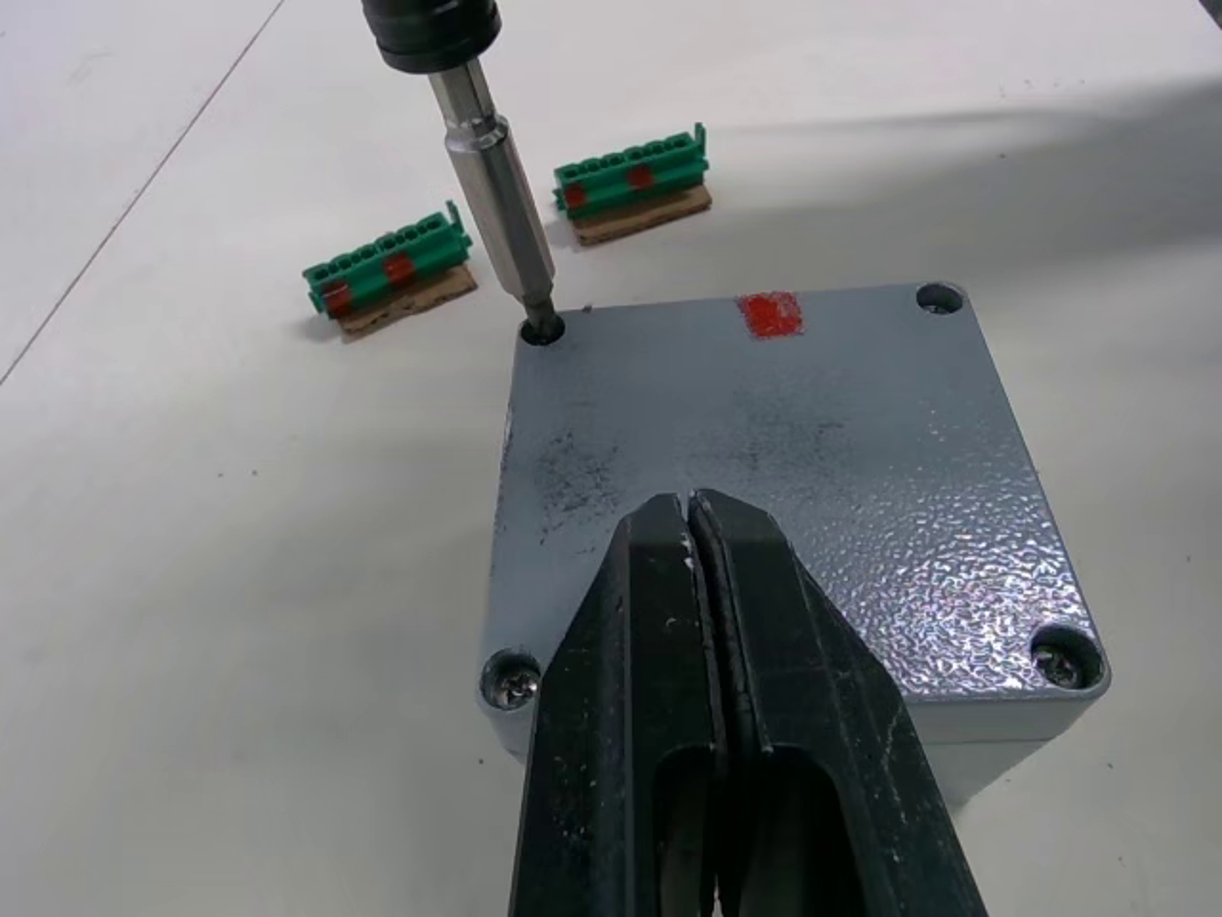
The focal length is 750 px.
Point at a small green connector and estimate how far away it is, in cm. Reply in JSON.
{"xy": [592, 186], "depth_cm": 23.1}
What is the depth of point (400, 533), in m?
0.183
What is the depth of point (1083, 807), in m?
0.129
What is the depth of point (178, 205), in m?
0.282
